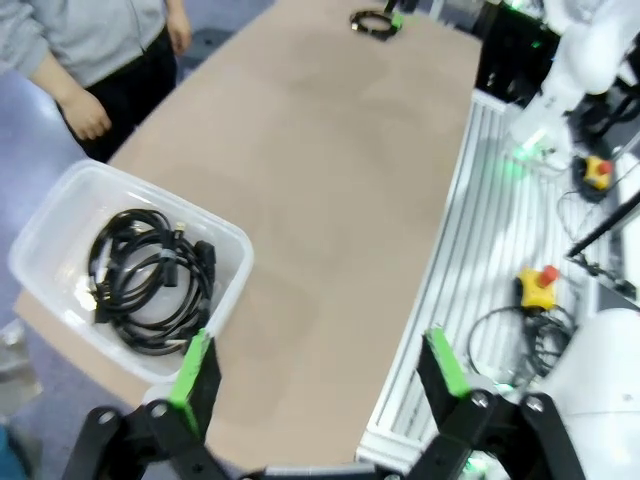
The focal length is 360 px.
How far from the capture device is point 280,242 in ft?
1.83

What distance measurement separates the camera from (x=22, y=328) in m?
1.24

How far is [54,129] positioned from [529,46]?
284.8 cm

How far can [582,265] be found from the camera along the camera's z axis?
2.464 feet

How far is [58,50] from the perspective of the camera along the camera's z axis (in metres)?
0.56

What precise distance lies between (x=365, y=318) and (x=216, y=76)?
594mm

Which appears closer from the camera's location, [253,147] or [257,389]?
[257,389]

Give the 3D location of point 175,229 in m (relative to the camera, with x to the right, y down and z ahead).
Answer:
(-0.201, -0.026, 0.484)

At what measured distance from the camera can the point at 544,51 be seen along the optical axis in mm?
1850

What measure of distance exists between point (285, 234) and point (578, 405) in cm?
47.0

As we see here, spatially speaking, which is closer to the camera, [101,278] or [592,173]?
[101,278]

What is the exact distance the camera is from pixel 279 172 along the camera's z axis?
0.61 m

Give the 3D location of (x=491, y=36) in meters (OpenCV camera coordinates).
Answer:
(0.958, -1.169, 1.605)

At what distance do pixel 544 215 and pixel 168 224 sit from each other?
87.7 centimetres

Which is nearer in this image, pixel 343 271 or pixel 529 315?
pixel 343 271

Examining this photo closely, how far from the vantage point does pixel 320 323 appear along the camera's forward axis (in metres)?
0.51

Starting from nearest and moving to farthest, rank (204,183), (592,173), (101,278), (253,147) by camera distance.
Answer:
(101,278), (204,183), (253,147), (592,173)

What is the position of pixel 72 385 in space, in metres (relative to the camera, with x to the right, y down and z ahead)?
(-1.024, 0.573, 1.187)

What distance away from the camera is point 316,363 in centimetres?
48.3

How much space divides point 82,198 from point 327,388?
1.539 feet

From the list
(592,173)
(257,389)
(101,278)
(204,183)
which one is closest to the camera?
(257,389)

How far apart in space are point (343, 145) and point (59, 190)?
1.619ft

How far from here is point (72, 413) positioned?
3.731 ft
